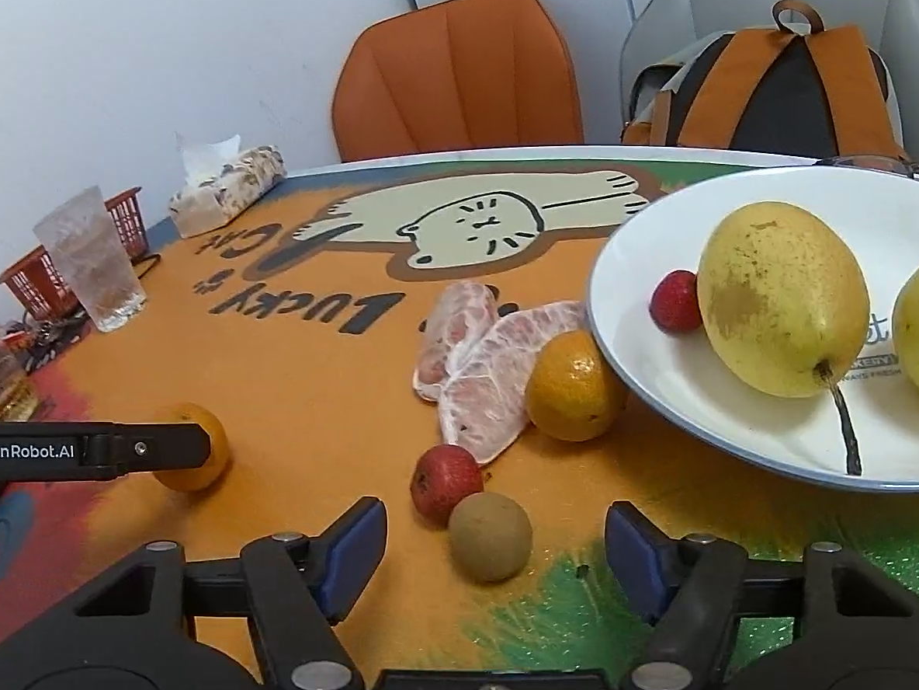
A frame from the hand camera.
**Question:** Should I advise someone starting from the small brown fruit @ (490, 534) to search to the left in the image for the red fruit @ (677, 300)? Answer in JSON.
**Answer:** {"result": "no"}

**Question:** Which way does the red fruit @ (677, 300) slide in the picture if it's pulled toward the small brown fruit @ (490, 534), right or left? Answer in JSON.
**Answer:** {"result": "left"}

**Question:** Suppose you trimmed away the left half of the picture. Would most of the white plate @ (640, 346) remain? Answer in JSON.
**Answer:** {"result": "yes"}

